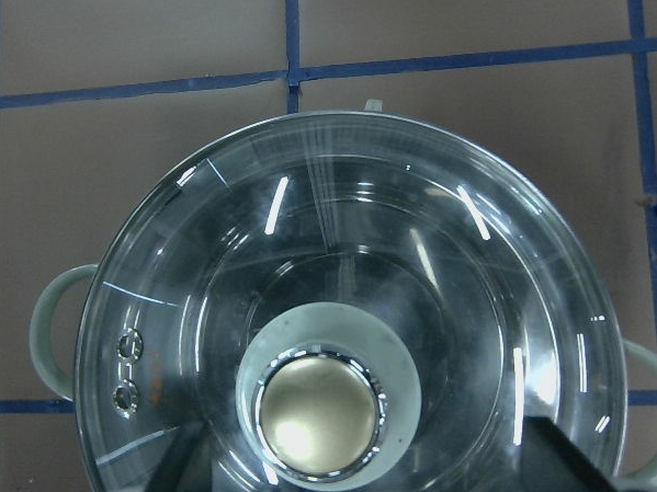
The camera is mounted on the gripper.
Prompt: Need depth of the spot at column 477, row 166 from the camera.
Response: The camera is 21.9cm from the spot at column 477, row 166.

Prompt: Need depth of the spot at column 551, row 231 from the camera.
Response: The camera is 21.5cm from the spot at column 551, row 231.

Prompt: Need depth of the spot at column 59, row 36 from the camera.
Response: The camera is 39.9cm from the spot at column 59, row 36.

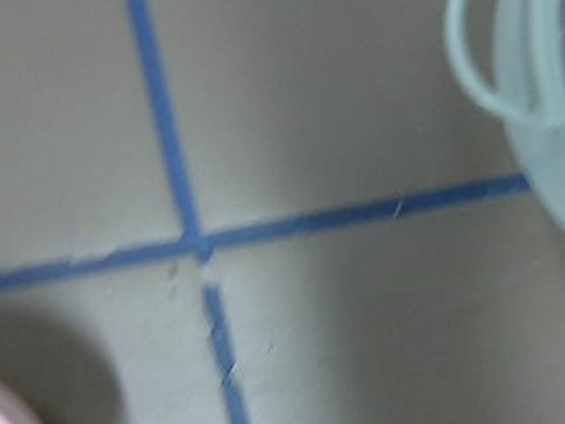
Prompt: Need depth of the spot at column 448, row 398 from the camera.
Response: The camera is 43.9cm from the spot at column 448, row 398.

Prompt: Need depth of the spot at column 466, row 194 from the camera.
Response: The camera is 42.3cm from the spot at column 466, row 194.

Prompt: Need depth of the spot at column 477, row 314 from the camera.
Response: The camera is 43.1cm from the spot at column 477, row 314.

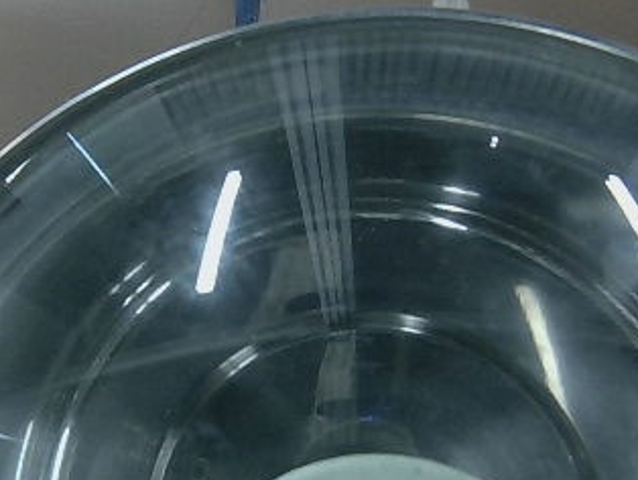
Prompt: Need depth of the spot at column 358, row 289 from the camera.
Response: The camera is 22.6cm from the spot at column 358, row 289.

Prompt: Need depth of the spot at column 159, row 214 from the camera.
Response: The camera is 21.0cm from the spot at column 159, row 214.

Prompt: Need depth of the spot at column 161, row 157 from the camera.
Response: The camera is 20.3cm from the spot at column 161, row 157.

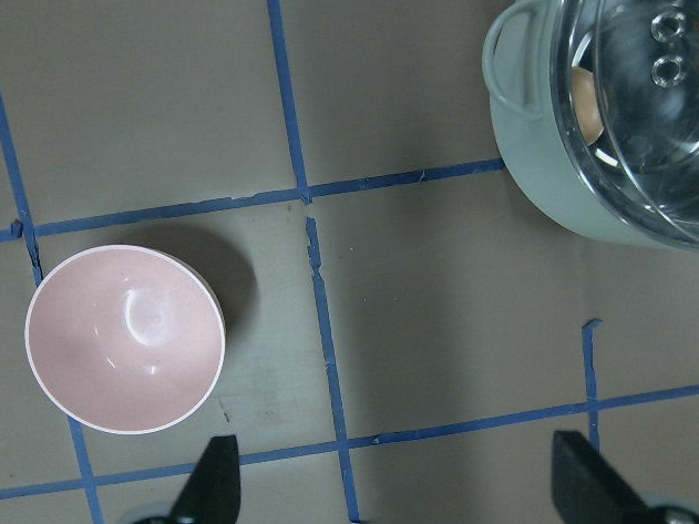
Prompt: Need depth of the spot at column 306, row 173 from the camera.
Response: The camera is 44.1cm from the spot at column 306, row 173.

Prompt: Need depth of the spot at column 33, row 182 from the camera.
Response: The camera is 43.4cm from the spot at column 33, row 182.

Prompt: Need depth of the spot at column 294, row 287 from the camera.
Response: The camera is 45.7cm from the spot at column 294, row 287.

